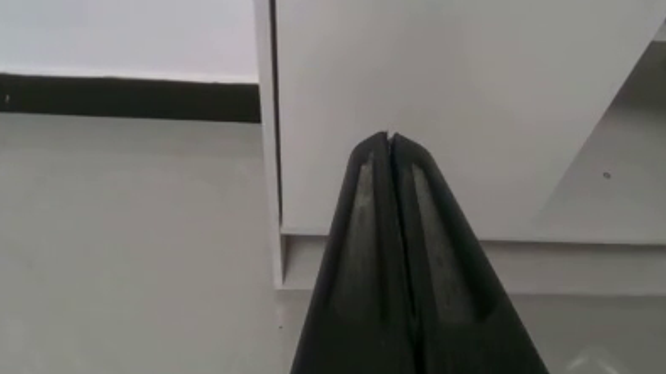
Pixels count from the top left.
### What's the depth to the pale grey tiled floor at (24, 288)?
Approximately 65.3 centimetres.

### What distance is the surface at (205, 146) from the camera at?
Maybe 77.5 centimetres.

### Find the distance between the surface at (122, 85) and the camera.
Its depth is about 74.9 centimetres.

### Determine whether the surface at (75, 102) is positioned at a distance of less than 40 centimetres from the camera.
no

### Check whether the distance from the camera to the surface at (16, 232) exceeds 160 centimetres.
no

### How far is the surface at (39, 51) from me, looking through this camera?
About 71.5 centimetres from the camera.

